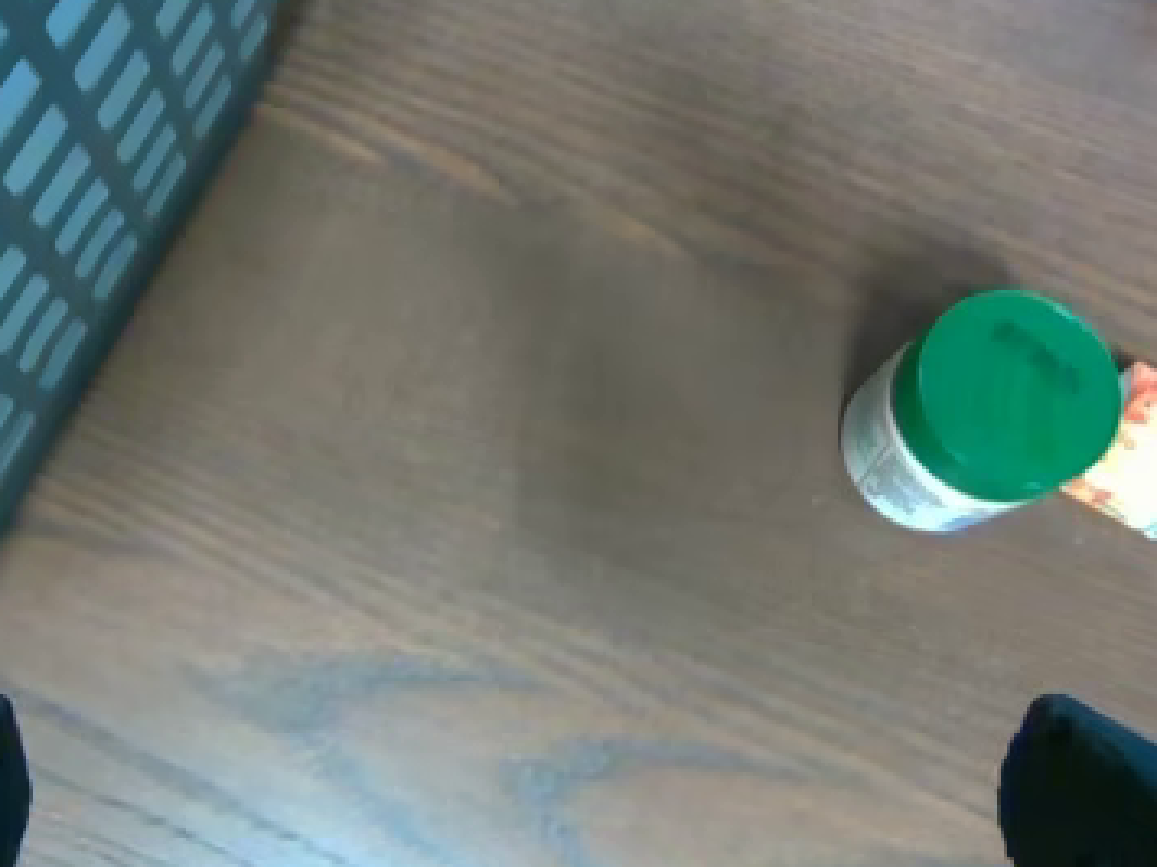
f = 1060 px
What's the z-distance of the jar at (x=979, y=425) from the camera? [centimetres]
33.0 cm

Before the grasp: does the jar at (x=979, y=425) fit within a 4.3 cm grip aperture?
nope

